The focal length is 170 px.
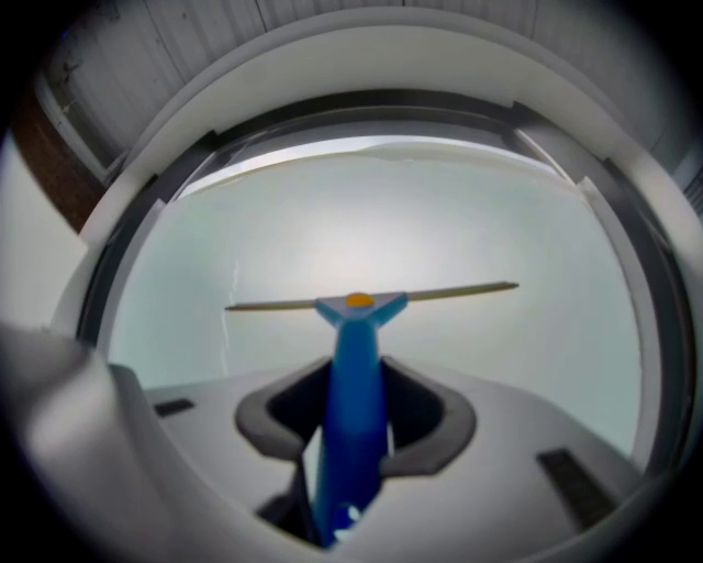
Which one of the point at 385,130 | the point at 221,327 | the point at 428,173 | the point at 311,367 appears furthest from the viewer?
the point at 385,130

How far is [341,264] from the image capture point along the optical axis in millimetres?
199

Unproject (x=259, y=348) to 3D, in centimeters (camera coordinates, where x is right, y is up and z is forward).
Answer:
(-11.3, -8.3, 16.8)

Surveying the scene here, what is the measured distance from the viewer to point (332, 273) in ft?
0.643

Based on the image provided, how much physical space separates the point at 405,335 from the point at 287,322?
0.131m

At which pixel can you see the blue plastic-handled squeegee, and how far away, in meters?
(357, 331), 0.104 meters

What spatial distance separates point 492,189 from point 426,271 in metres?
0.227

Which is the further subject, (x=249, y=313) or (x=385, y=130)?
(x=385, y=130)

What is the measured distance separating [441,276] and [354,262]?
0.103 metres

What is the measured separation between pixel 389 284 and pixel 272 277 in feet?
0.493

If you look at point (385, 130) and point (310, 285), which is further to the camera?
point (385, 130)

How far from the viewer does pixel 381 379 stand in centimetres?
8.7

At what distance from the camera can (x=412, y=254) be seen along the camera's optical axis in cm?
19.2

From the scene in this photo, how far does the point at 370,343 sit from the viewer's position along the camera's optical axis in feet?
0.324

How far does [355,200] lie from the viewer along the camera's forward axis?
9.61 inches

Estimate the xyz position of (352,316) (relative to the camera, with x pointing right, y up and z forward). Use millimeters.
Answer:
(-3, -27, 113)

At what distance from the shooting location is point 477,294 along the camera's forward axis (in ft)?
0.528

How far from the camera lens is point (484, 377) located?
0.125 metres
